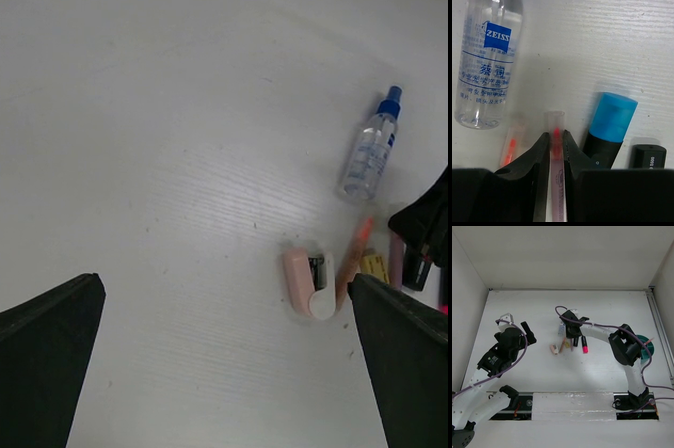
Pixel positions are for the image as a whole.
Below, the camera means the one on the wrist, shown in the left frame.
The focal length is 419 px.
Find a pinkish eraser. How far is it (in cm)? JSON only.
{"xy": [299, 281], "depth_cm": 36.8}
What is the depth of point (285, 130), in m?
0.41
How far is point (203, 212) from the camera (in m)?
0.37
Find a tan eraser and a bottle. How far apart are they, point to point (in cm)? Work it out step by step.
Tan eraser: at (376, 265), depth: about 40.9 cm
Bottle: at (368, 151), depth: about 40.7 cm
Offset in the image plane: about 11.1 cm
Depth offset = 40.9 - 40.7 = 0.2 cm
Total distance = sqrt(offset in the image plane^2 + depth offset^2) = sqrt(11.1^2 + 0.2^2) = 11.1 cm
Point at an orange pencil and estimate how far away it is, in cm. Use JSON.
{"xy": [356, 255], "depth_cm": 41.0}
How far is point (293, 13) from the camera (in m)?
0.43
